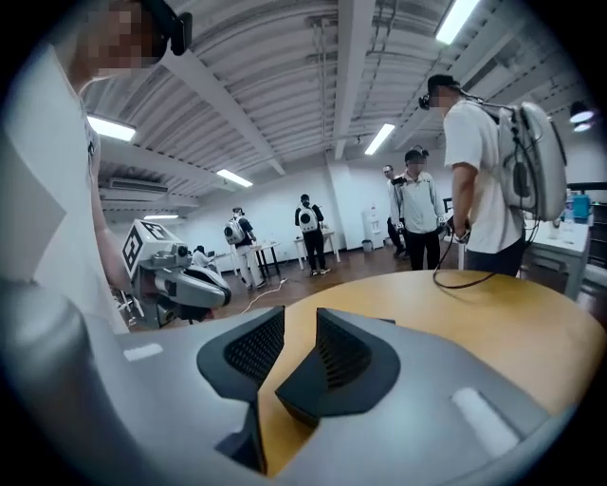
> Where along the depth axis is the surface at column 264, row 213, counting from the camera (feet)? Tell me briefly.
Depth: 13.1ft.
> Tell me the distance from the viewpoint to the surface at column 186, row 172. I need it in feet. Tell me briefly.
The depth is 7.5ft.
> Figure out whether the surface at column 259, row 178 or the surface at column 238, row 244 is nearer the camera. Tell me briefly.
The surface at column 238, row 244, it seems.
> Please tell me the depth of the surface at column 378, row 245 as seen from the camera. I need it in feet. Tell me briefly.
I'd say 10.8ft.
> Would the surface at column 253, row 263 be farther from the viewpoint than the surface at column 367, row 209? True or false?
False
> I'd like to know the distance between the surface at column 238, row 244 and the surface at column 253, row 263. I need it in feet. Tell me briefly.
That's roughly 1.6ft.
